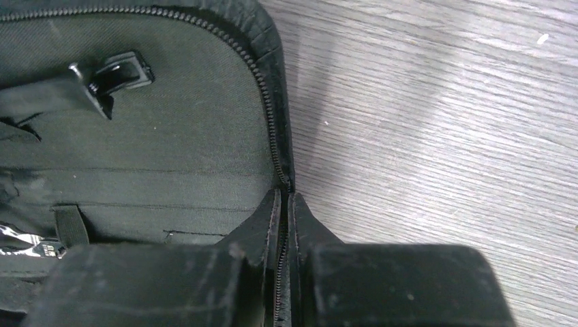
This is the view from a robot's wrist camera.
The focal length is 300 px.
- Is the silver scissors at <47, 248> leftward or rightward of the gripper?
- left
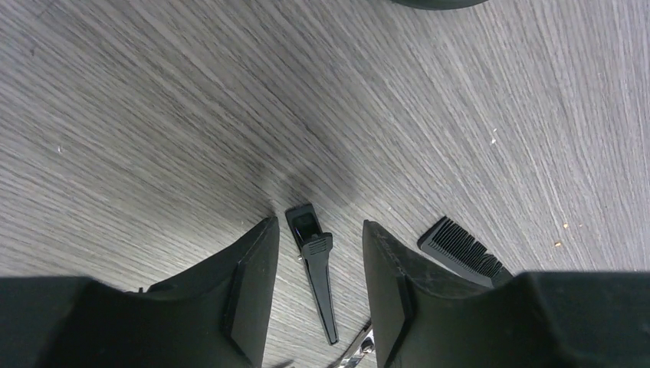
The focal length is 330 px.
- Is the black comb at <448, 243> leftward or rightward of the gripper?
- right
